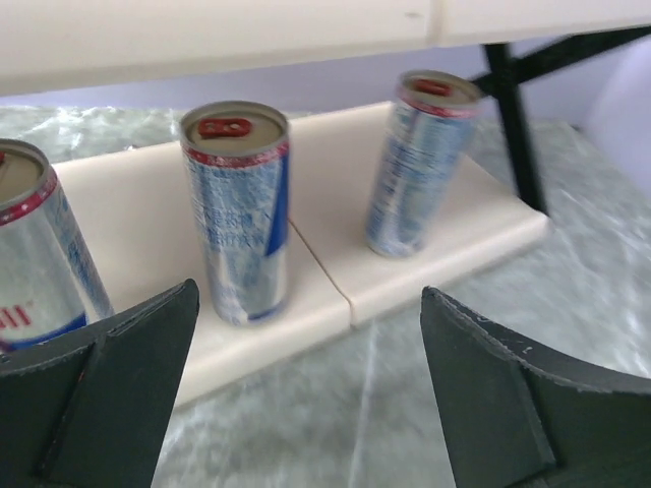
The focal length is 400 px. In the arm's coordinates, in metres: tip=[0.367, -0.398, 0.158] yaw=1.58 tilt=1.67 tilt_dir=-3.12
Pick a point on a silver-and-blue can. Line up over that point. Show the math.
Silver-and-blue can: pixel (437, 106)
Going straight down, the gripper lands at: (278, 432)
Gap right in the picture ≈ 0.068 m
Gap up in the picture ≈ 0.131 m
Picture right, in the arm's axes = (cos(yaw), sin(yaw)) = (cos(1.58), sin(1.58)) = (-0.009, 1.000)
Picture up, in the arm's axes = (-sin(yaw), cos(yaw)) = (-1.000, -0.009)
Move = gap right * picture right + gap up * picture up = 0.068 * (-0.009, 1.000) + 0.131 * (-1.000, -0.009) = (-0.132, 0.067) m
New position = tip + move = (0.367, -0.398) + (-0.132, 0.067) = (0.235, -0.331) m
Length of the move = sqrt((-0.132)^2 + 0.067^2) = 0.148 m
Already lined up (within 0.02 m)? 0.148 >= 0.02, so no
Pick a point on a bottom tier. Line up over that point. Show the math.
Bottom tier: pixel (129, 197)
Going straight down, the gripper lands at: (278, 432)
Gap right in the picture ≈ -0.145 m
Gap up in the picture ≈ 0.172 m
Picture right, in the arm's axes = (cos(yaw), sin(yaw)) = (cos(1.58), sin(1.58)) = (-0.009, 1.000)
Picture up, in the arm's axes = (-sin(yaw), cos(yaw)) = (-1.000, -0.009)
Move = gap right * picture right + gap up * picture up = -0.145 * (-0.009, 1.000) + 0.172 * (-1.000, -0.009) = (-0.171, -0.147) m
New position = tip + move = (0.367, -0.398) + (-0.171, -0.147) = (0.196, -0.545) m
Length of the move = sqrt((-0.171)^2 + (-0.147)^2) = 0.225 m
Already lined up (within 0.02 m)? 0.225 >= 0.02, so no
